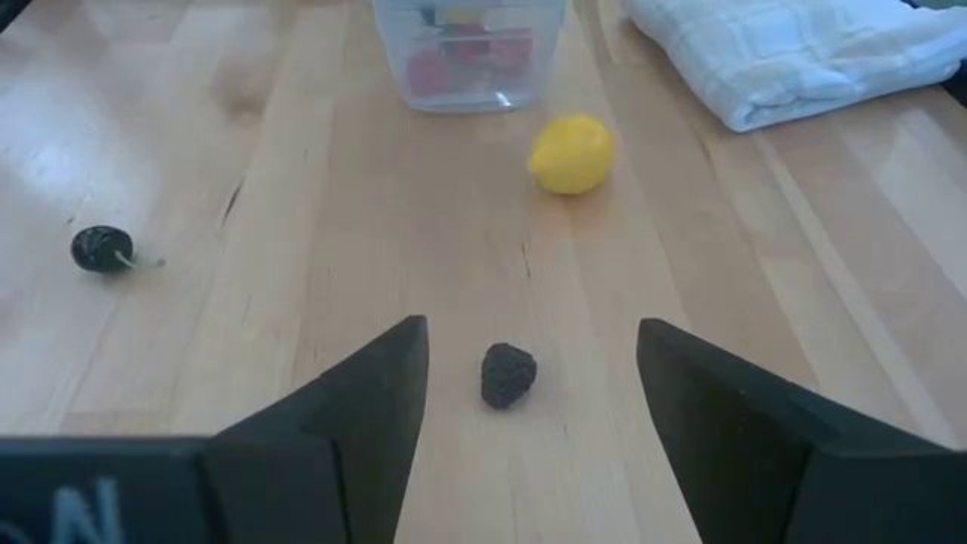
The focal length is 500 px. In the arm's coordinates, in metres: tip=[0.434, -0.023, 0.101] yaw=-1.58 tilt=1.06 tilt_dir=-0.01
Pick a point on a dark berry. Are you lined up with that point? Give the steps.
Dark berry: at (508, 369)
Spot straight below the gripper: (512, 497)
Offset right in the picture: about -0.001 m
Offset up in the picture: about 0.048 m
Picture right, in the arm's axes = (cos(yaw), sin(yaw)) = (cos(-1.58), sin(-1.58)) = (-0.009, -1.000)
Picture up, in the arm's axes = (-sin(yaw), cos(yaw)) = (1.000, -0.009)
Move = offset right * picture right + offset up * picture up = -0.001 * (-0.009, -1.000) + 0.048 * (1.000, -0.009) = (0.048, 0.001) m
Target = tip + move = (0.434, -0.023) + (0.048, 0.001) = (0.482, -0.022) m
Length of the move = sqrt(0.048^2 + 0.001^2) = 0.048 m
Lined up (within 0.02 m)? 0.048 >= 0.02, so no
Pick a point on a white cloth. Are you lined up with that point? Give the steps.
White cloth: at (780, 61)
Spot straight below the gripper: (512, 497)
Offset right in the picture: about 0.171 m
Offset up in the picture: about 0.242 m
Picture right, in the arm's axes = (cos(yaw), sin(yaw)) = (cos(-1.58), sin(-1.58)) = (-0.009, -1.000)
Picture up, in the arm's axes = (-sin(yaw), cos(yaw)) = (1.000, -0.009)
Move = offset right * picture right + offset up * picture up = 0.171 * (-0.009, -1.000) + 0.242 * (1.000, -0.009) = (0.240, -0.173) m
Target = tip + move = (0.434, -0.023) + (0.240, -0.173) = (0.674, -0.196) m
Length of the move = sqrt(0.240^2 + (-0.173)^2) = 0.296 m
Lined up (within 0.02 m)? 0.296 >= 0.02, so no
